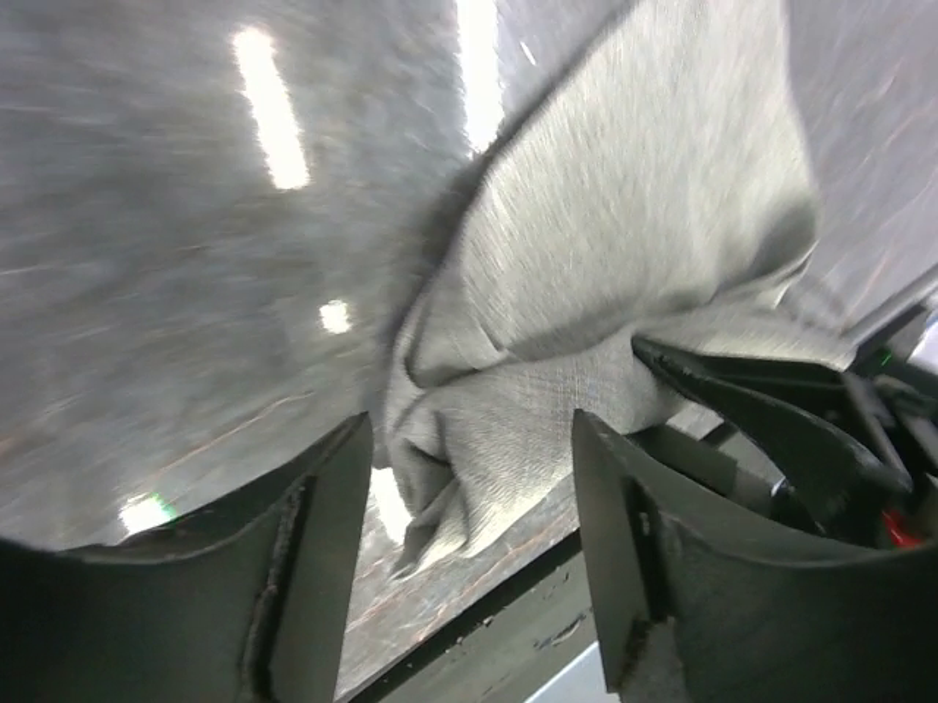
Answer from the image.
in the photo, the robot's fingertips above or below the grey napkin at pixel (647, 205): below
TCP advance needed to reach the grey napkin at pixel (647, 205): 101 mm
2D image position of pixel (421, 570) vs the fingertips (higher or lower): lower
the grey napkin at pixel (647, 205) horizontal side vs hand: right
